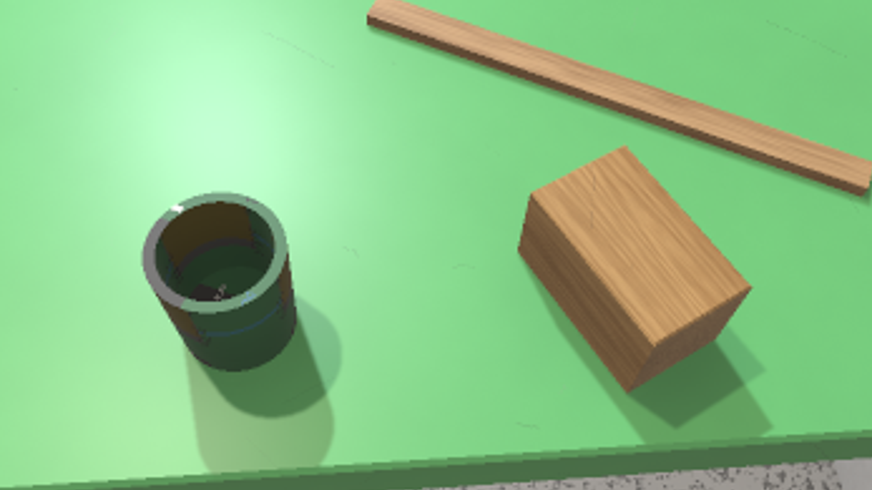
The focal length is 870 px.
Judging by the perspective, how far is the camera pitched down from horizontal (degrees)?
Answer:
58 deg
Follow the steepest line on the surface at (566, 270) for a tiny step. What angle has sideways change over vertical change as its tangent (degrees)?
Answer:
0 deg
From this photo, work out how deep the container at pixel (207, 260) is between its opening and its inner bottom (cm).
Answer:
3.9 cm
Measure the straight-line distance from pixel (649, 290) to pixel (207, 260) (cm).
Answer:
15.3 cm
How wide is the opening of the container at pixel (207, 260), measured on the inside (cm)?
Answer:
3.7 cm
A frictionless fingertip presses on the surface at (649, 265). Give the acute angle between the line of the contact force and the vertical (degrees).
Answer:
0 deg
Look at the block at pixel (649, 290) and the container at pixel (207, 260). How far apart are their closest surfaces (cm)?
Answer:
8.5 cm
